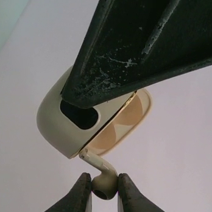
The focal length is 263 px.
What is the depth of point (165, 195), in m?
0.821
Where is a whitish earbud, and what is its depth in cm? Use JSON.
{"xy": [103, 180], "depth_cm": 13.7}
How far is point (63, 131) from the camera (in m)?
0.131
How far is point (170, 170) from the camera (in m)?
0.825
